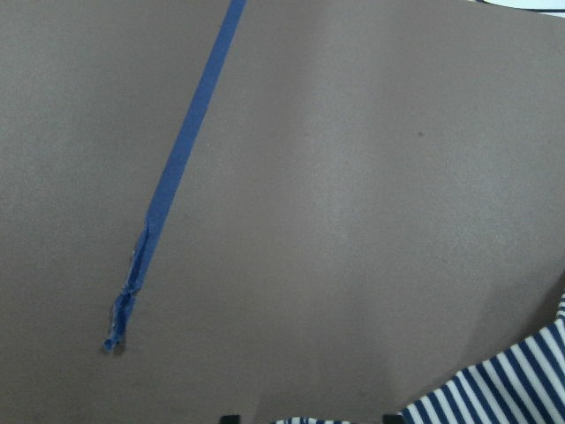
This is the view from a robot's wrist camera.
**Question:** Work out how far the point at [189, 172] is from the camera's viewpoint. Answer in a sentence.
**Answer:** Measured from the camera, the point at [189, 172] is 20.9 cm away.

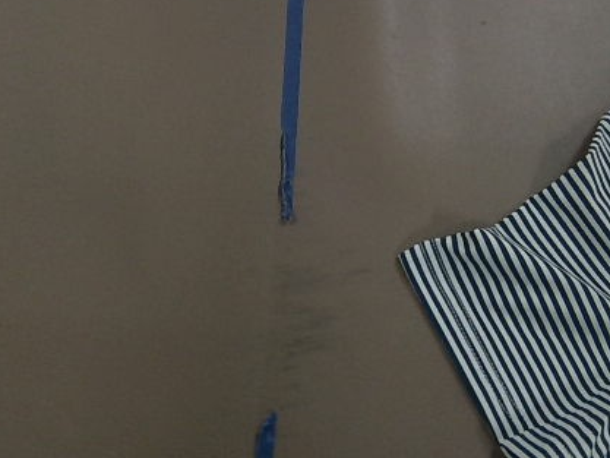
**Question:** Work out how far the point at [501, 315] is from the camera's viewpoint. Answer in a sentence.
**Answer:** Measured from the camera, the point at [501, 315] is 38.3 cm away.

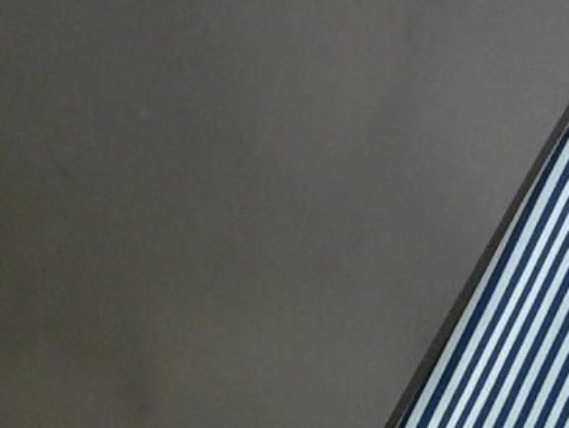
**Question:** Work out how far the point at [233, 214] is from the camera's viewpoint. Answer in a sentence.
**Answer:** Measured from the camera, the point at [233, 214] is 23.7 cm away.

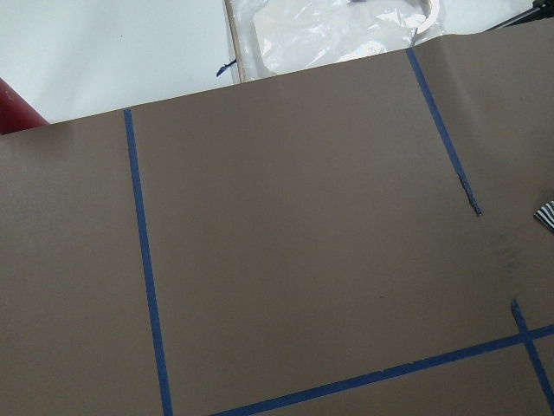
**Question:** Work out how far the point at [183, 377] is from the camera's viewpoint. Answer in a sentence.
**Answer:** Measured from the camera, the point at [183, 377] is 44.0 cm away.

